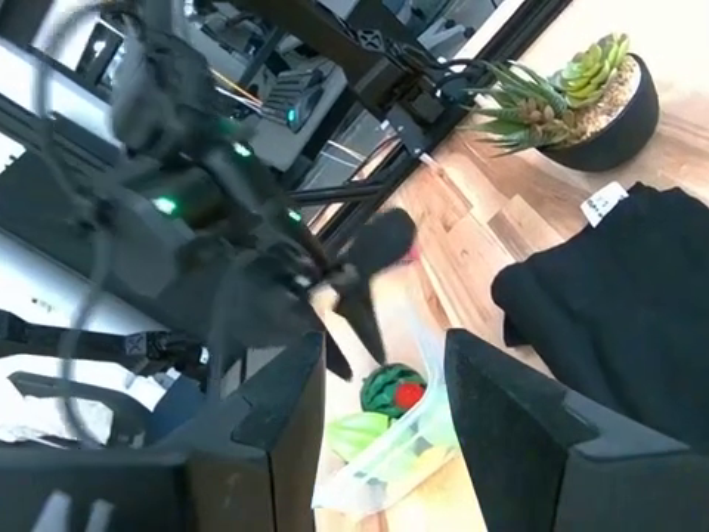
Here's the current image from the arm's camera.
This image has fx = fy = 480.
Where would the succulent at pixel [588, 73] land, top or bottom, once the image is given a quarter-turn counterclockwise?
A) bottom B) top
B
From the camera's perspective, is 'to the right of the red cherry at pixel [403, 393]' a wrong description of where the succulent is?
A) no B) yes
A
